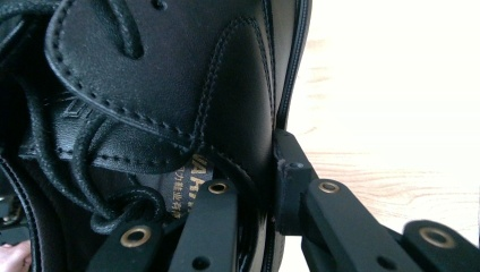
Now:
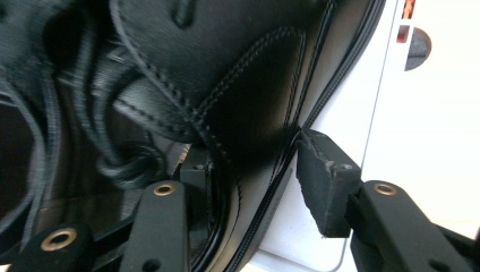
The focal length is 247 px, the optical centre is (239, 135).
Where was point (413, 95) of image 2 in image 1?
hidden
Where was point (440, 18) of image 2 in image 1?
out of view
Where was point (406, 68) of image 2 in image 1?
hidden
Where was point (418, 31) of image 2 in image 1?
out of view
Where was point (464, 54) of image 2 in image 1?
out of view
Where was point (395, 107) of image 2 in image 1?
hidden
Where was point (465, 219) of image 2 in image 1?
[310, 129]
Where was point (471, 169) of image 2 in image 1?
[303, 87]
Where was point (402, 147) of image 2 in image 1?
hidden
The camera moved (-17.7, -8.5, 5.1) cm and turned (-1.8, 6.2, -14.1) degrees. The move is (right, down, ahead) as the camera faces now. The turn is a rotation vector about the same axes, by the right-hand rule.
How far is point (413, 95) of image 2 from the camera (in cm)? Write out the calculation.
In image 1: hidden, so can't triangulate
Depth ~ 26.7 cm
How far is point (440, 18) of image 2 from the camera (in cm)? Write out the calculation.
In image 1: out of view, so can't triangulate
Depth ~ 25.9 cm
